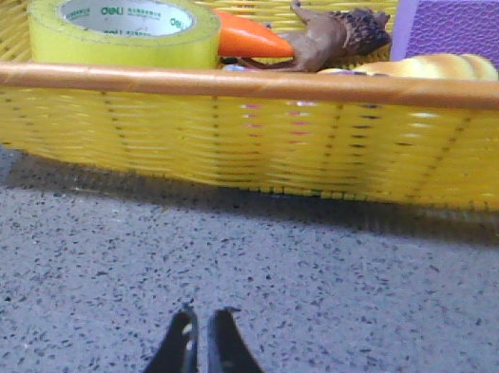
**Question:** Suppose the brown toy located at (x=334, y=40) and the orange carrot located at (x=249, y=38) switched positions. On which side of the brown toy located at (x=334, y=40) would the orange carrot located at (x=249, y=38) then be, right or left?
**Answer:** Right

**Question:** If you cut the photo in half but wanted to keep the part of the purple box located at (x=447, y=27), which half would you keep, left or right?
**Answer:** Right

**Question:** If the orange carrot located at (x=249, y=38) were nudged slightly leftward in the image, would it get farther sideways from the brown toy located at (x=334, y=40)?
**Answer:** Yes

